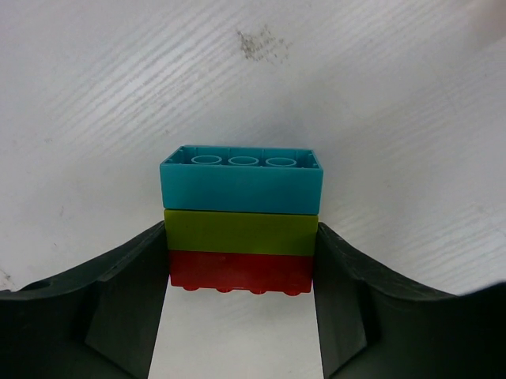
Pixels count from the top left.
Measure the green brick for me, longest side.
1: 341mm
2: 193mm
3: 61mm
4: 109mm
3
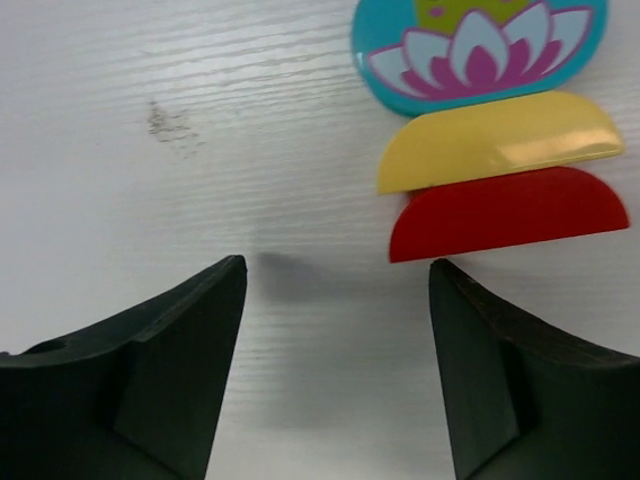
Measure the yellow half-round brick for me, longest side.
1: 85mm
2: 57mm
2
